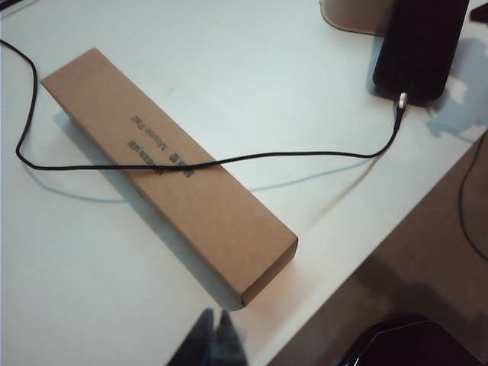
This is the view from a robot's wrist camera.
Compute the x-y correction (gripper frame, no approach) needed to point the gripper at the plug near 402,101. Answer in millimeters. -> Go 179 millimeters right and 31 millimeters down.
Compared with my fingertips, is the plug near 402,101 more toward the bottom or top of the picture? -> The plug near 402,101 is closer to the top edge than the fingertips.
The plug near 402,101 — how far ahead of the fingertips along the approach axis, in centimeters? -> That'd be 33.1 centimeters.
